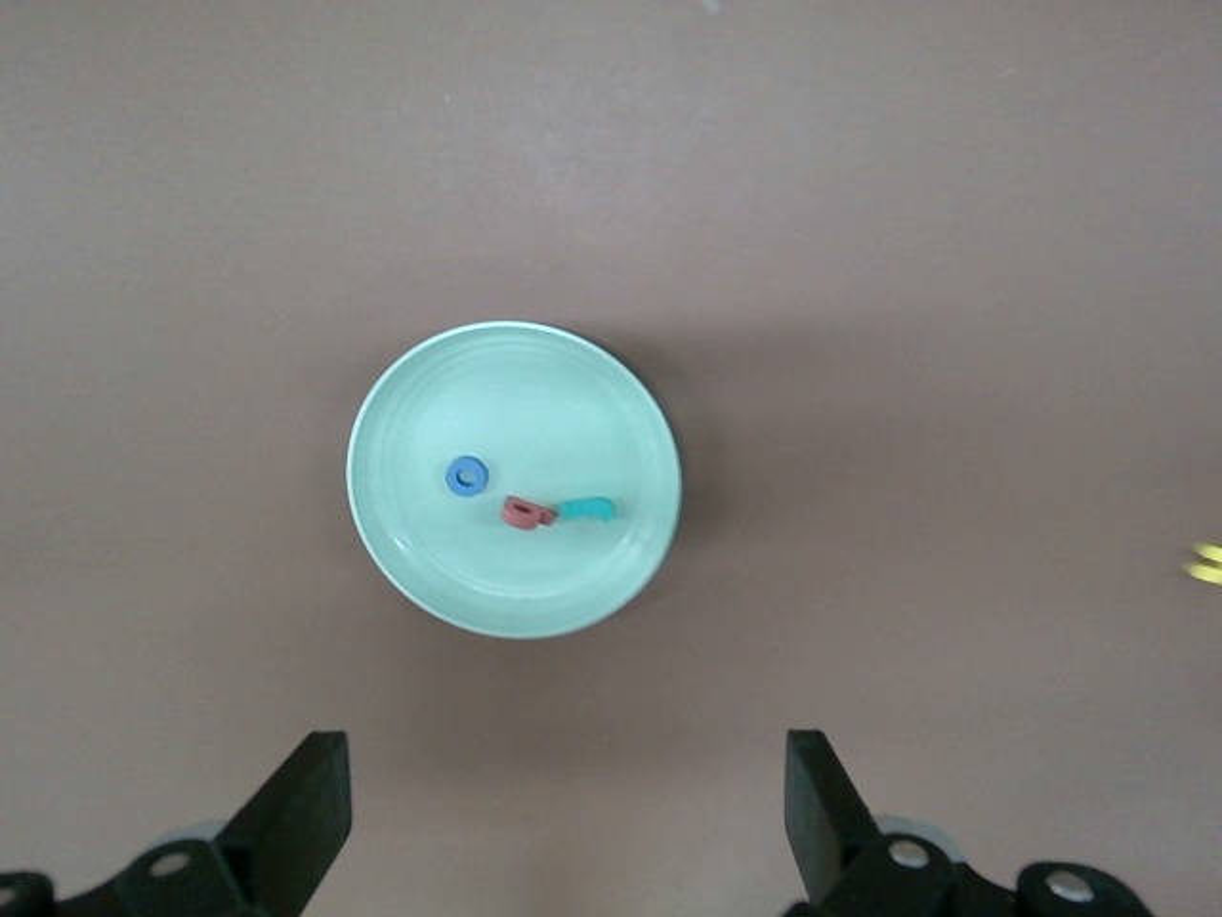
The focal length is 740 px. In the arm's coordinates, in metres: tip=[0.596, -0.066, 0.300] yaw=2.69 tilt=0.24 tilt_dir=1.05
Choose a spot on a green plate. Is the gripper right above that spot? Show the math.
Green plate: pixel (520, 396)
Spot straight below the gripper: (606, 409)
Error right in the image: about -0.052 m
Error up in the image: about 0.008 m
Image right, in the arm's axes = (cos(yaw), sin(yaw)) = (cos(2.69), sin(2.69)) = (-0.900, 0.436)
Image up, in the arm's axes = (-sin(yaw), cos(yaw)) = (-0.436, -0.900)
Move = error right * image right + error up * image up = -0.052 * (-0.900, 0.436) + 0.008 * (-0.436, -0.900) = (0.043, -0.030) m
Goal = tip + move = (0.596, -0.066) + (0.043, -0.030) = (0.639, -0.096) m
Distance to move = sqrt(0.043^2 + (-0.030)^2) = 0.052 m
Lined up (within 0.02 m)? 0.052 >= 0.02, so no
